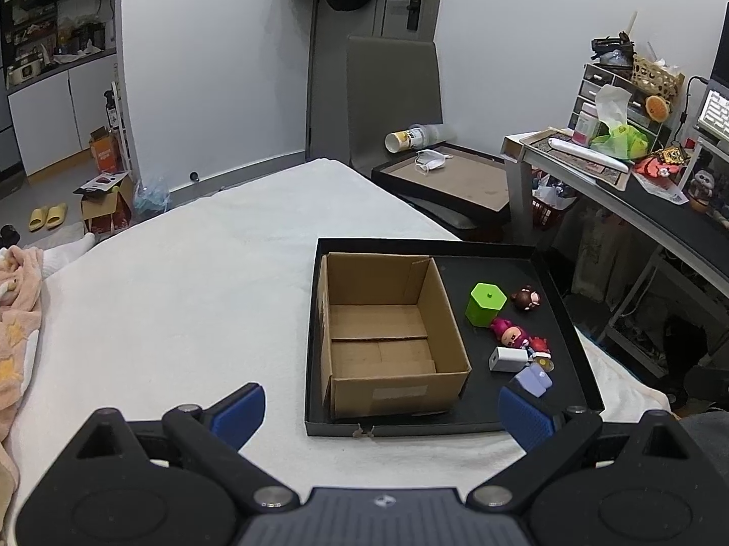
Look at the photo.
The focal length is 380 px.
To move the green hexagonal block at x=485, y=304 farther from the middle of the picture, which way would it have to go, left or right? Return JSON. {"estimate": "right"}
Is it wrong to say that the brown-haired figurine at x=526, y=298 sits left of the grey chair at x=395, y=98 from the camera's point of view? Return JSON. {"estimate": "yes"}
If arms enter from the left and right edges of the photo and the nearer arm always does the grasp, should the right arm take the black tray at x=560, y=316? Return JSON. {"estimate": "yes"}
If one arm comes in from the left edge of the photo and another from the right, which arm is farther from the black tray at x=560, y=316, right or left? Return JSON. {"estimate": "left"}
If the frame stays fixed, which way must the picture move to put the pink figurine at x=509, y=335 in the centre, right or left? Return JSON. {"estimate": "left"}
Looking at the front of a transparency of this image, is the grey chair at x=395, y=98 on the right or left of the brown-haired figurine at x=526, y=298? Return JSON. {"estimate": "left"}
